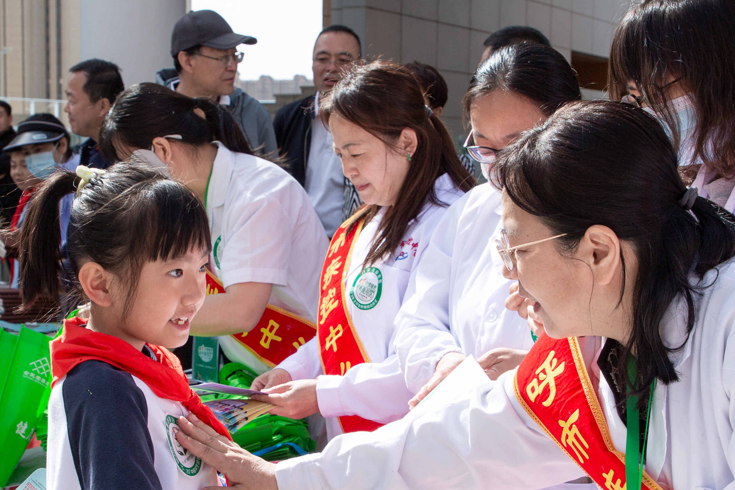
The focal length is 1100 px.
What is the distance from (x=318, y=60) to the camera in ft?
15.9

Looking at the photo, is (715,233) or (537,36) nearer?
(715,233)

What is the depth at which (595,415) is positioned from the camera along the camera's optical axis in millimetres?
1468

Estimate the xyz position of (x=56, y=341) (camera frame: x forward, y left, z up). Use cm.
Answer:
(160, 46, -14)

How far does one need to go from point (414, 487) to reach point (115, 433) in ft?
1.59

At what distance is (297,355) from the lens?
2867 mm

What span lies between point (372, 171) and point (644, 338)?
1.32 metres

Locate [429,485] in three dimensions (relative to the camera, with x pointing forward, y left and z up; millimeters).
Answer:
(1687, -96, -373)

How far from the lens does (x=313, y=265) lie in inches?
124

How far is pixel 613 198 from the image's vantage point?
1.29 m

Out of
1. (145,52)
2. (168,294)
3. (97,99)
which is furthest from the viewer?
(145,52)

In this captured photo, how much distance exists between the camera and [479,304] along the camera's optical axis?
231cm

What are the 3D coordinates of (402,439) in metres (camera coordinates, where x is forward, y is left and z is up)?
(1.71, -0.05, -0.30)

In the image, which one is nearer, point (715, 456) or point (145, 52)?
point (715, 456)

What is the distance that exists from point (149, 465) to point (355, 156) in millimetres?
1233

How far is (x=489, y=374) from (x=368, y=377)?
0.38m

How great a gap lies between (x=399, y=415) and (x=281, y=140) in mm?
2416

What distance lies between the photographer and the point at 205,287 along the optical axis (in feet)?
6.14

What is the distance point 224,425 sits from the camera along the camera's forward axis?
1.93 m

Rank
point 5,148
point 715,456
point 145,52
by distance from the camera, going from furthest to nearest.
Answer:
1. point 145,52
2. point 5,148
3. point 715,456

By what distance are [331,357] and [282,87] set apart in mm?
7846

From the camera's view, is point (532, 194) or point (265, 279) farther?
point (265, 279)

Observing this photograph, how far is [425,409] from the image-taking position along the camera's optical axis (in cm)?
174
